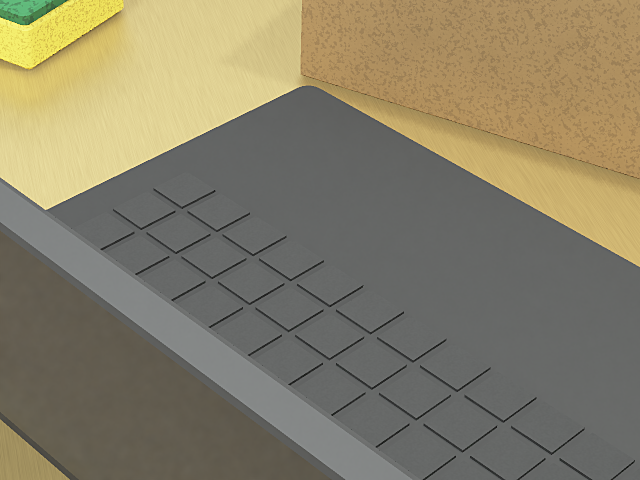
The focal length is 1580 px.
Seen from the camera, the spot at pixel column 447, row 320 lies at a depth of 52.6 cm.
The spot at pixel column 3, row 428 lies at roughly 49.7 cm from the camera.
In this image, the depth of the spot at pixel column 285, row 392 is roughly 24.5 cm.
The distance from the camera to the spot at pixel column 344, row 402 comes out to 49.2 cm.
The z-distance from the camera to the spot at pixel column 338, row 415 is 48.8 cm.
The distance from the spot at pixel column 447, row 320 to the spot at pixel column 338, row 415 is 6.0 cm.
The spot at pixel column 321, row 351 and the spot at pixel column 285, row 392 sit about 26.6 cm from each other.
